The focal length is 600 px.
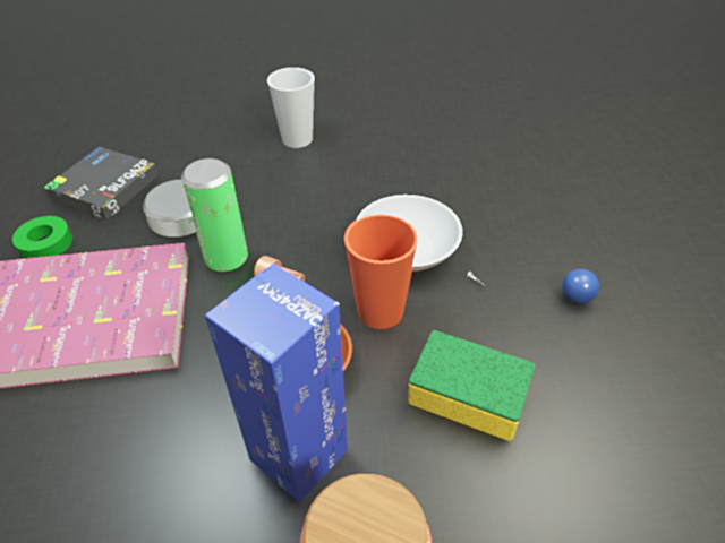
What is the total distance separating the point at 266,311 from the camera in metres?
0.410

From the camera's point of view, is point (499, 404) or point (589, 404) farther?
point (589, 404)

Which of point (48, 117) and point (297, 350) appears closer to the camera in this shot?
point (297, 350)

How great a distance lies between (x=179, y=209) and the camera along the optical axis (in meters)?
0.762

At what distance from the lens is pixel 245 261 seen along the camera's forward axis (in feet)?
2.441

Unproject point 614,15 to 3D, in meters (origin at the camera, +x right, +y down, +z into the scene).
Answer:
(0.524, -0.534, 1.245)

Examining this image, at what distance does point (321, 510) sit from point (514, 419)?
0.752 ft

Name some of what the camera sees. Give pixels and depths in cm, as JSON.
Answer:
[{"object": "can", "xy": [169, 210], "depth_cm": 76.0}, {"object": "cup", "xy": [381, 277], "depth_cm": 59.5}, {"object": "box", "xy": [102, 182], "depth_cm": 82.4}, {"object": "ball", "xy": [580, 286], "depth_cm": 66.2}]

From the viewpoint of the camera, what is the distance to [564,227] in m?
0.781

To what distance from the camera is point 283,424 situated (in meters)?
0.434

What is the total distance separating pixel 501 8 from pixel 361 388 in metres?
0.997

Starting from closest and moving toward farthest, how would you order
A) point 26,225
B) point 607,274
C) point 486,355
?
point 486,355 < point 607,274 < point 26,225

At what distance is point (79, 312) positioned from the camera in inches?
25.79

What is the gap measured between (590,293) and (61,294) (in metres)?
0.592

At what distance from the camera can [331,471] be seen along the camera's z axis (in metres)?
0.550

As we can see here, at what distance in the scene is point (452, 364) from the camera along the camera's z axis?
58.3 cm

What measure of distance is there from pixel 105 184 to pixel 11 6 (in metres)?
0.799

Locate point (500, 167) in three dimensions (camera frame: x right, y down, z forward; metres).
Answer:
(0.201, -0.152, 0.875)
